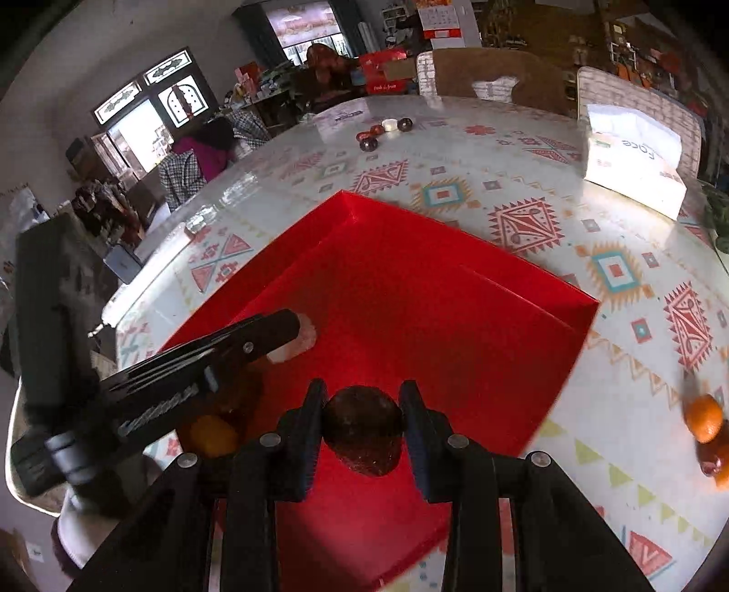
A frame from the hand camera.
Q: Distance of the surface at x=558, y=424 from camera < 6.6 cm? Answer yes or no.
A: No
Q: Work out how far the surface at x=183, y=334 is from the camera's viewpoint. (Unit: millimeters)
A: Somewhere near 205 mm.
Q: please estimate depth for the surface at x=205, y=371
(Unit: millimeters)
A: 84 mm from the camera.
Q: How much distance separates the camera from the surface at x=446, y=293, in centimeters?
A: Around 18.4 cm.
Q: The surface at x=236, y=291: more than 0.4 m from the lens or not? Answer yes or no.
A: No
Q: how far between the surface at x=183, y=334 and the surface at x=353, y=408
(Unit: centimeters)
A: About 18.6 cm.
